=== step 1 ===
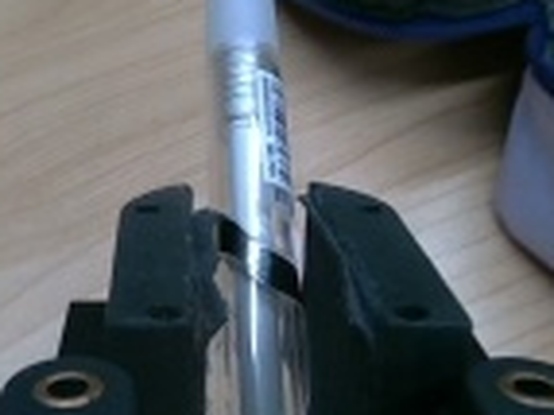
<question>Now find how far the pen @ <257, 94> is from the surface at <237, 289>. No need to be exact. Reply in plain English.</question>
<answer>The surface at <237, 289> and the pen @ <257, 94> sit about 3 cm from each other.</answer>
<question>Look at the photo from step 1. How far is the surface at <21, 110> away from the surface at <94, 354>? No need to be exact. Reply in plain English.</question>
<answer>The actual distance between the surface at <21, 110> and the surface at <94, 354> is close to 16 cm.</answer>
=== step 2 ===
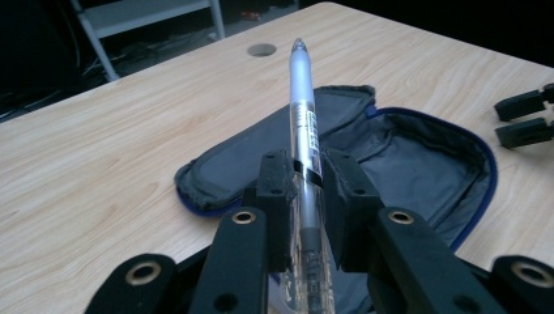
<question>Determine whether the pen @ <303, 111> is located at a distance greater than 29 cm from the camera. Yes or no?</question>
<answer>No</answer>
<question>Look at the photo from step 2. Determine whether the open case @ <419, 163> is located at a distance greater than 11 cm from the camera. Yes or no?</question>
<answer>Yes</answer>
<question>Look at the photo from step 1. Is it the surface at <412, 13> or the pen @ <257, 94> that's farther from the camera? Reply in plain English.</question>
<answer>Of the surface at <412, 13> and the pen @ <257, 94>, the one farther from the camera is the surface at <412, 13>.</answer>
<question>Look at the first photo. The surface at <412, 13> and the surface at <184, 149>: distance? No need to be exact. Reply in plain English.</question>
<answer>A string stretched from the surface at <412, 13> to the surface at <184, 149> would measure 7 cm.</answer>
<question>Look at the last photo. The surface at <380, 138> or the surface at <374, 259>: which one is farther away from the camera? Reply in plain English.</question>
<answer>Between the surface at <380, 138> and the surface at <374, 259>, the more distant from the lens is the surface at <380, 138>.</answer>
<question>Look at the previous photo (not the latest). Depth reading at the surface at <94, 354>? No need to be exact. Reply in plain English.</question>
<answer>From the lens, the surface at <94, 354> is about 8 cm away.</answer>
